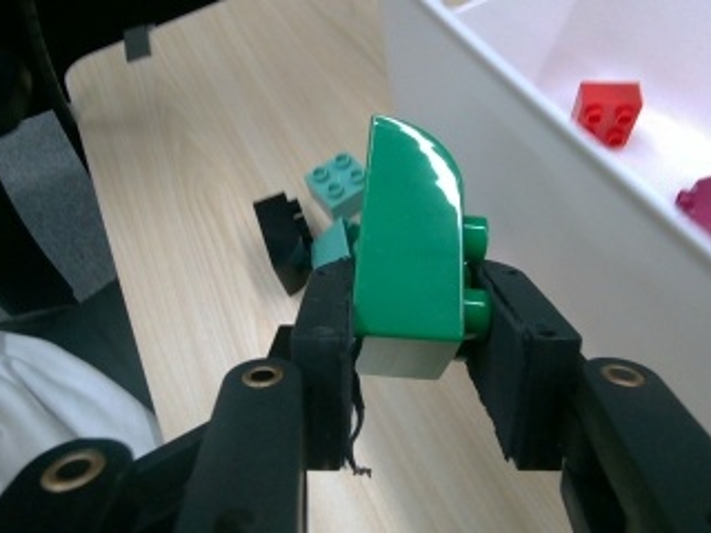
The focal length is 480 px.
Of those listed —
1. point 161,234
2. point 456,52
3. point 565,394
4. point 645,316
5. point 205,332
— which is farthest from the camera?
point 161,234

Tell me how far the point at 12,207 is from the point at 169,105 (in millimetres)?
164

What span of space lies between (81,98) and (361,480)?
0.366m

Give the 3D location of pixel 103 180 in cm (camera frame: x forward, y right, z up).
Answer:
(34.0, -17.6, 6.0)

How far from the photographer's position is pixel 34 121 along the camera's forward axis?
4.559ft

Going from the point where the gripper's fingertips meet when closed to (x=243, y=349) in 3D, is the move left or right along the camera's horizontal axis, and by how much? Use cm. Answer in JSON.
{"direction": "left", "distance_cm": 7.3}

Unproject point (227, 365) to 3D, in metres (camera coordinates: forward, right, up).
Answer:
(0.258, -0.068, -0.053)

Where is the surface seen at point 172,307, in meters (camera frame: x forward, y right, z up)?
(0.281, -0.106, -0.024)

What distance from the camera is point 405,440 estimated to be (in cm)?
22.6

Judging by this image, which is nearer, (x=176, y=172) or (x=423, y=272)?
(x=423, y=272)

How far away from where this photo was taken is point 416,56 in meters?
0.180

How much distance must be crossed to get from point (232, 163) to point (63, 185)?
3.721 feet

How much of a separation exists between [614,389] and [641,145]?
0.900 feet

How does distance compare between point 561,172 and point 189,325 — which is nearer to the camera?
point 561,172

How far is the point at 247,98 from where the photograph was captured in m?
0.365

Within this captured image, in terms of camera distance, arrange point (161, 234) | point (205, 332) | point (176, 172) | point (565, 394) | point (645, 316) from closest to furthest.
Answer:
point (565, 394), point (645, 316), point (205, 332), point (161, 234), point (176, 172)

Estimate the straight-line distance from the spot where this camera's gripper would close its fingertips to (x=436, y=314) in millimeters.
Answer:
24

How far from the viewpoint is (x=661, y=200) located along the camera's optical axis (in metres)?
0.102

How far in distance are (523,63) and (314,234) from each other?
0.165 meters

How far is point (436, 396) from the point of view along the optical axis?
23.5cm

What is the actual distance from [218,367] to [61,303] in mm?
311

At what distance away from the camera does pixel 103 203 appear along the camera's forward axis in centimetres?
33.0

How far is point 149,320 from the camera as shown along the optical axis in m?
0.278

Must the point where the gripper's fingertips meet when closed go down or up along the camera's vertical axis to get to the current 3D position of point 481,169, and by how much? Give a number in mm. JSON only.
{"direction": "up", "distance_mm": 44}

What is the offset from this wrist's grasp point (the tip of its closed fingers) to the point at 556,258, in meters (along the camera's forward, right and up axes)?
(0.044, 0.054, 0.011)

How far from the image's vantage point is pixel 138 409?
0.287 meters

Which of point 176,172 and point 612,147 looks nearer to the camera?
point 612,147
